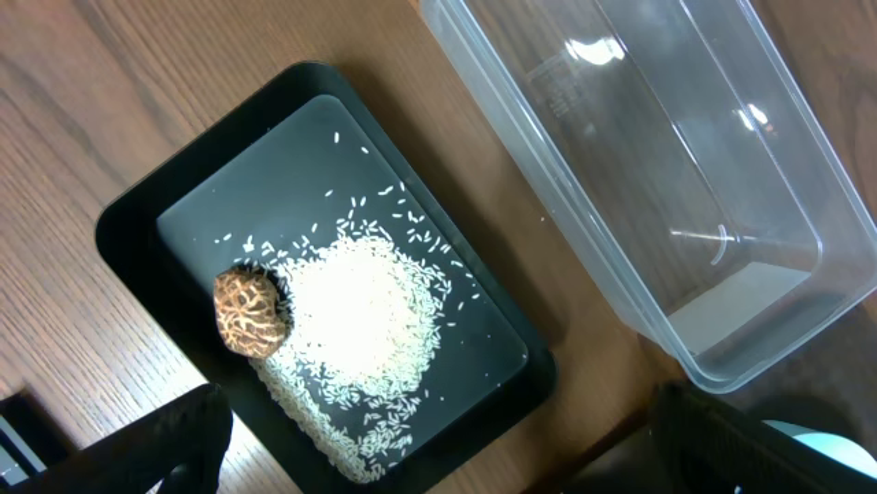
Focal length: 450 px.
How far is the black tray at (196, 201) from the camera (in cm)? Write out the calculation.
Real span ~ 28.5 cm
Edges: (200, 137), (453, 468)
Span in the image = sqrt((453 - 200)**2 + (468 - 137)**2) = 417 px
Distance from the camera = focal length * real span / span in the image = 450 * 28.5 / 417 = 30.8 cm
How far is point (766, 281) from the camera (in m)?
0.298
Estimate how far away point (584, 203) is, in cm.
23.5
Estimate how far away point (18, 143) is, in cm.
30.3
